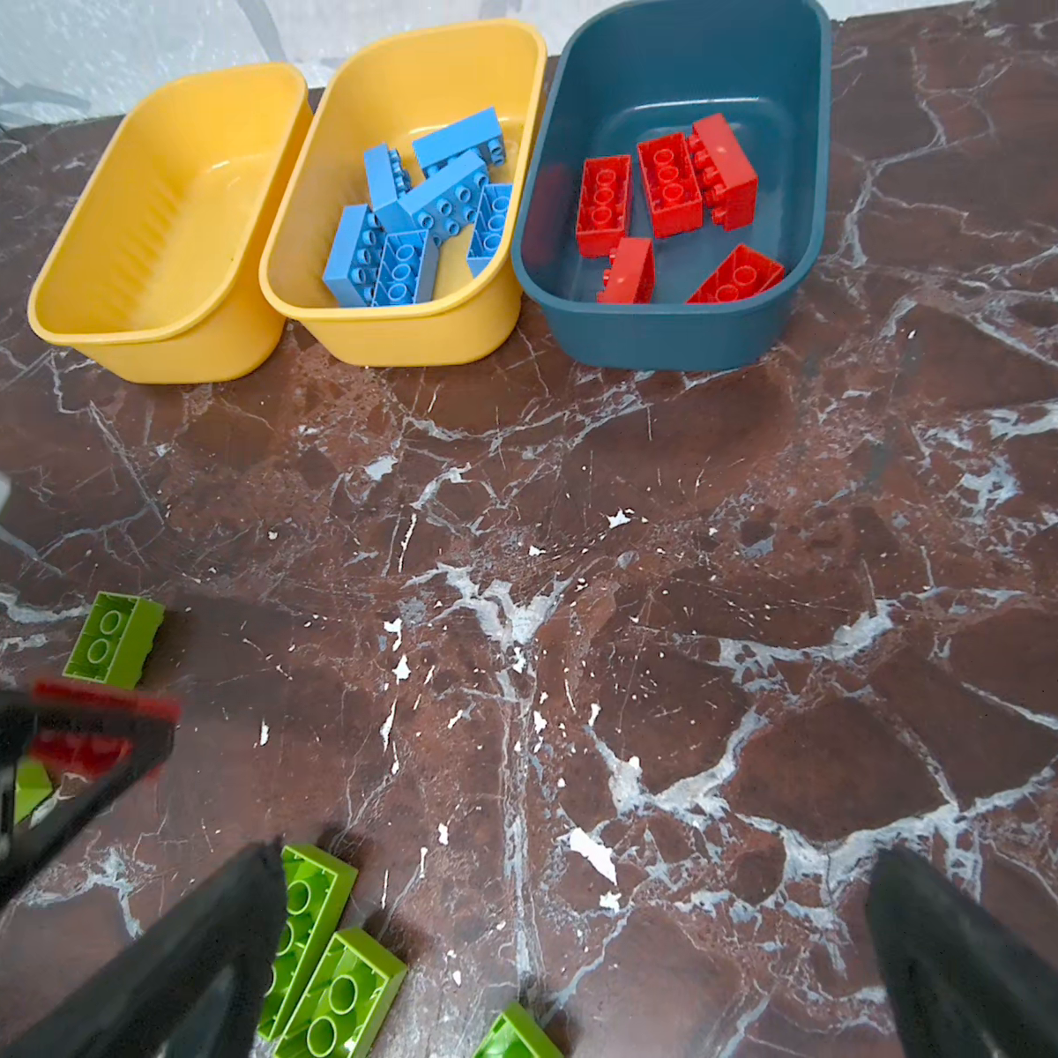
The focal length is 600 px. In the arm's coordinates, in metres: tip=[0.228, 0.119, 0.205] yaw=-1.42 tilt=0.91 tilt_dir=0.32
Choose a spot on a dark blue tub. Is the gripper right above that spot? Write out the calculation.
Dark blue tub: pixel (667, 333)
Spot straight below the gripper: (653, 838)
Error right in the picture ≈ 0.026 m
Error up in the picture ≈ 0.229 m
Picture right, in the arm's axes = (cos(yaw), sin(yaw)) = (cos(-1.42), sin(-1.42)) = (0.150, -0.989)
Picture up, in the arm's axes = (-sin(yaw), cos(yaw)) = (0.989, 0.150)
Move = error right * picture right + error up * picture up = 0.026 * (0.150, -0.989) + 0.229 * (0.989, 0.150) = (0.230, 0.009) m
New position = tip + move = (0.228, 0.119) + (0.230, 0.009) = (0.458, 0.128) m
Distance to move = sqrt(0.230^2 + 0.009^2) = 0.230 m
Lined up (within 0.02 m)? 0.230 >= 0.02, so no
